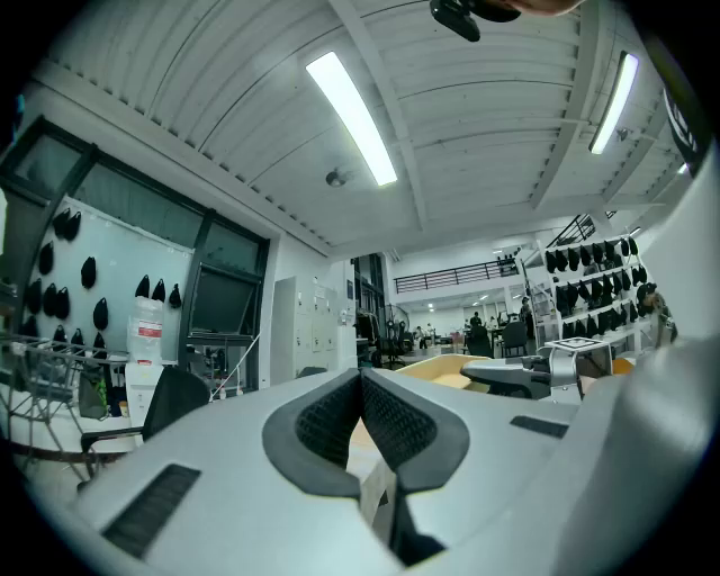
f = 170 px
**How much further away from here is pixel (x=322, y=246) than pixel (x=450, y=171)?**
It's 5.7 ft farther away.

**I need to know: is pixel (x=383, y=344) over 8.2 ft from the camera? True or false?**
true

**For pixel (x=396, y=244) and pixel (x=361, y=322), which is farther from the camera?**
I think pixel (x=361, y=322).

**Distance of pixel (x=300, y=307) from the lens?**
7.3 ft.

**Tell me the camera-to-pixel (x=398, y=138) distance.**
4.5 ft, roughly.

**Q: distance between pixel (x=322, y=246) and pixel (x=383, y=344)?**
11.8 ft

